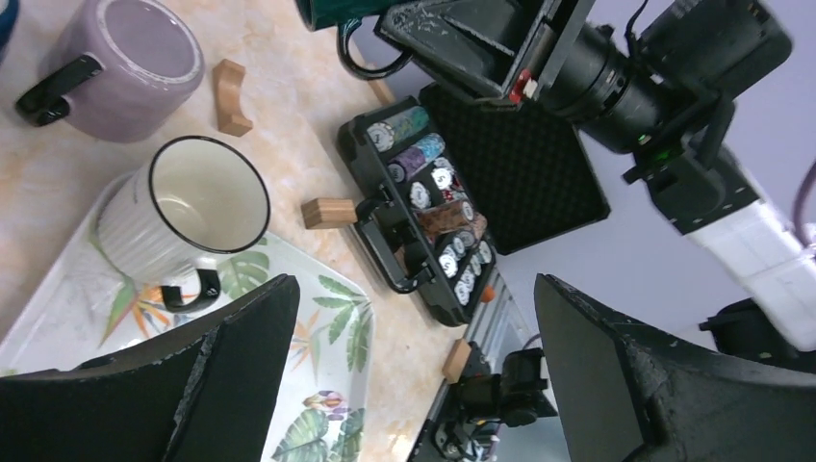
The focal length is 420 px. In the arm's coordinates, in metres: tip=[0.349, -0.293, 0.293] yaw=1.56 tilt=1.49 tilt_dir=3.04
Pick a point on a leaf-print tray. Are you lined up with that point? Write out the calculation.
Leaf-print tray: pixel (91, 313)
Going straight down, the gripper lands at: (126, 390)
Gap right in the picture ~ -0.040 m
Gap up in the picture ~ 0.045 m
Picture right, in the arm's axes = (cos(yaw), sin(yaw)) = (cos(1.56), sin(1.56)) = (0.011, 1.000)
Picture up, in the arm's axes = (-sin(yaw), cos(yaw)) = (-1.000, 0.011)
Move = gap right * picture right + gap up * picture up = -0.040 * (0.011, 1.000) + 0.045 * (-1.000, 0.011) = (-0.045, -0.040) m
Target = tip + move = (0.349, -0.293) + (-0.045, -0.040) = (0.304, -0.333) m
Length of the move = sqrt((-0.045)**2 + (-0.040)**2) = 0.060 m
Lined up (within 0.02 m)? 0.060 >= 0.02, so no
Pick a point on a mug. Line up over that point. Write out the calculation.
Mug: pixel (185, 216)
Going straight down, the gripper lands at: (126, 390)
Gap right in the picture ~ -0.008 m (as if seen from straight overhead; perspective puts the point's pixel right of the landing spot)
Gap up in the picture ~ 0.143 m
Picture right, in the arm's axes = (cos(yaw), sin(yaw)) = (cos(1.56), sin(1.56)) = (0.011, 1.000)
Picture up, in the arm's axes = (-sin(yaw), cos(yaw)) = (-1.000, 0.011)
Move = gap right * picture right + gap up * picture up = -0.008 * (0.011, 1.000) + 0.143 * (-1.000, 0.011) = (-0.143, -0.006) m
Target = tip + move = (0.349, -0.293) + (-0.143, -0.006) = (0.206, -0.299) m
Length of the move = sqrt((-0.143)**2 + (-0.006)**2) = 0.143 m
Already lined up (within 0.02 m)? 0.143 >= 0.02, so no
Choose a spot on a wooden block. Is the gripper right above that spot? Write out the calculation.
Wooden block: pixel (330, 214)
Going straight down, the gripper lands at: (126, 390)
Gap right in the picture ~ 0.135 m
Gap up in the picture ~ 0.215 m
Picture right, in the arm's axes = (cos(yaw), sin(yaw)) = (cos(1.56), sin(1.56)) = (0.011, 1.000)
Picture up, in the arm's axes = (-sin(yaw), cos(yaw)) = (-1.000, 0.011)
Move = gap right * picture right + gap up * picture up = 0.135 * (0.011, 1.000) + 0.215 * (-1.000, 0.011) = (-0.214, 0.137) m
Target = tip + move = (0.349, -0.293) + (-0.214, 0.137) = (0.135, -0.156) m
Length of the move = sqrt((-0.214)**2 + 0.137**2) = 0.254 m
Lined up (within 0.02 m)? 0.254 >= 0.02, so no
